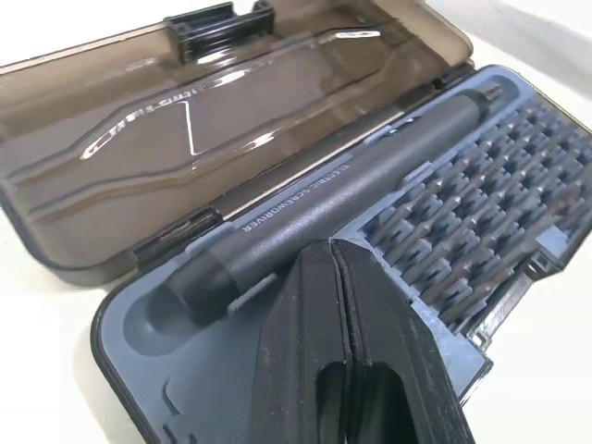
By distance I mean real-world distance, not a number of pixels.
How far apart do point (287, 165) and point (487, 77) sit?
0.398 ft

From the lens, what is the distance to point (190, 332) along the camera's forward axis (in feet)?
0.329

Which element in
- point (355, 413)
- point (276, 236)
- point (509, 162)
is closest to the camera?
point (355, 413)

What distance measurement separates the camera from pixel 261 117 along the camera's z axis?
155 mm

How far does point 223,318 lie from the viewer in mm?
101

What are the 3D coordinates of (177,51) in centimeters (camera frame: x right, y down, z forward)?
(-5.2, -7.6, 15.9)

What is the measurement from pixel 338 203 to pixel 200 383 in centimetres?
6.6

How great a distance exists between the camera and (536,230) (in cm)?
13.7

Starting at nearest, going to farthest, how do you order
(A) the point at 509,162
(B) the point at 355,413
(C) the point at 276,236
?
(B) the point at 355,413
(C) the point at 276,236
(A) the point at 509,162

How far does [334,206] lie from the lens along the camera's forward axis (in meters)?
0.118

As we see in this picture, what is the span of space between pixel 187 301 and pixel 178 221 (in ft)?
0.108

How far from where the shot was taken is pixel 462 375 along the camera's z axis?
0.346ft

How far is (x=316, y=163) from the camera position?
0.445 feet

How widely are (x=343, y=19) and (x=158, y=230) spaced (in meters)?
0.151

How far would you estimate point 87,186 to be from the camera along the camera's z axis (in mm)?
126

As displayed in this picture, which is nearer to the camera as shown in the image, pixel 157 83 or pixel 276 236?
pixel 276 236

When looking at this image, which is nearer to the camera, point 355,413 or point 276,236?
point 355,413

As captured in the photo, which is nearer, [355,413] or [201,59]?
[355,413]

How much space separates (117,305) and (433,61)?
17.0 centimetres

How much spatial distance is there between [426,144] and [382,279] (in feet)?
0.285

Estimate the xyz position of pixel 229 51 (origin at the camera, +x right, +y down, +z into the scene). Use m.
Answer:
(-0.031, -0.080, 0.168)

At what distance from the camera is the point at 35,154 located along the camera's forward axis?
0.422ft

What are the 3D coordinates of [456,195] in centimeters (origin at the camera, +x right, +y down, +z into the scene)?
(6.0, -1.0, 13.5)
